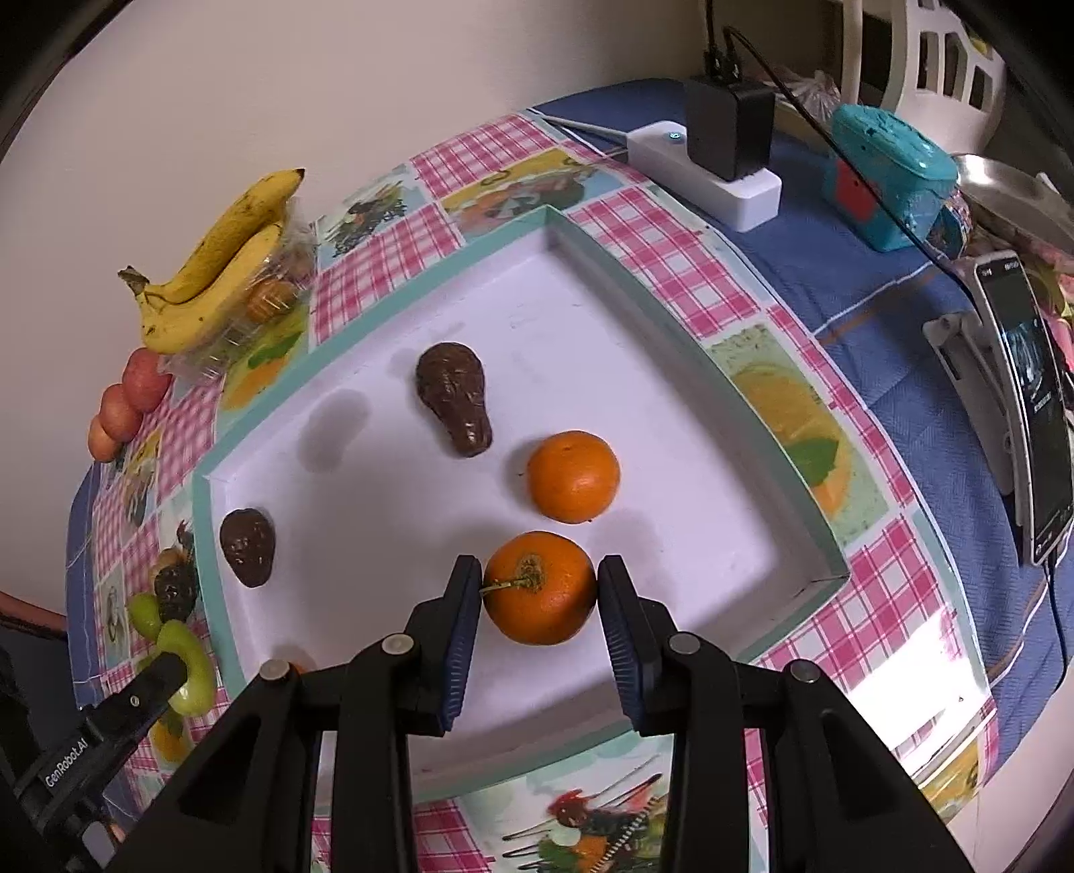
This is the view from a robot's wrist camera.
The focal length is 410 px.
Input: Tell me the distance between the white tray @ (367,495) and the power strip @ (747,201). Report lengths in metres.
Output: 0.279
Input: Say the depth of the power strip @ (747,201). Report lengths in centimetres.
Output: 18.9
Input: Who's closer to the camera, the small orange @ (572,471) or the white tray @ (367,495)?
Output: small orange
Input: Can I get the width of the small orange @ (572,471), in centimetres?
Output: 3.5
